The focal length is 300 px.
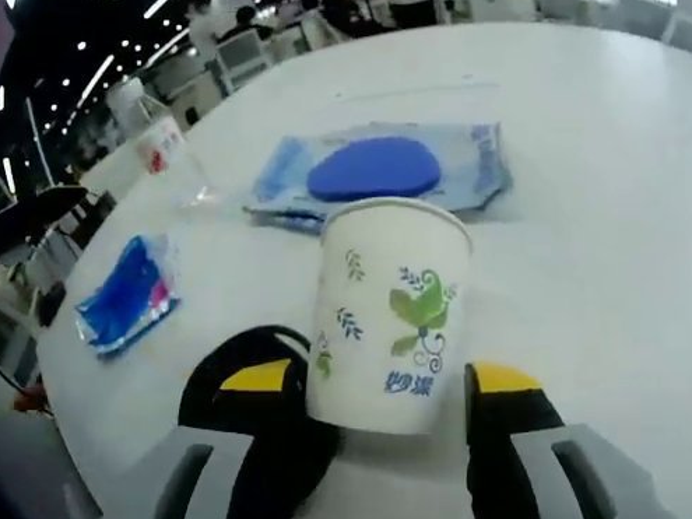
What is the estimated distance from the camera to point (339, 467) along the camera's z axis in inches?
4.43

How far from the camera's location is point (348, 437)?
12.1 cm

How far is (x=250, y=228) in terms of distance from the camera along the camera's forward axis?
0.251 meters

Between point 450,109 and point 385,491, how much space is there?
0.329 metres

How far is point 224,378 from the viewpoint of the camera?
158mm

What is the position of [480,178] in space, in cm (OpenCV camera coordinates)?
(8.9, -5.3, 17.8)

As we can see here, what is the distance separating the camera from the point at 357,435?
0.395 ft

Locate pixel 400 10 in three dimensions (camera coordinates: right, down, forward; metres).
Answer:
(0.375, -1.967, 1.714)

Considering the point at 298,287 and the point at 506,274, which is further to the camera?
the point at 298,287

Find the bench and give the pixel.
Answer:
(652, 186)

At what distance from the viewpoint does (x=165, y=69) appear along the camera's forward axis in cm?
336.7

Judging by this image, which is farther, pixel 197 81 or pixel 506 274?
pixel 197 81

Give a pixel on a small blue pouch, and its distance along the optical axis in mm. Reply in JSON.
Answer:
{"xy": [130, 290], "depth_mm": 227}

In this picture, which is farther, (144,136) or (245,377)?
(144,136)

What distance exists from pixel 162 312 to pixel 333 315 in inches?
7.84

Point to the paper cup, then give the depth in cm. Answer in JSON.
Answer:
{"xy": [392, 319], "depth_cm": 9.0}

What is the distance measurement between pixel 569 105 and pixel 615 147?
8.9cm

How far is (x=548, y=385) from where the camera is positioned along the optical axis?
101mm

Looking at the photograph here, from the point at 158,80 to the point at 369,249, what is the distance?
17.568 ft

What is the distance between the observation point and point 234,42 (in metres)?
2.083
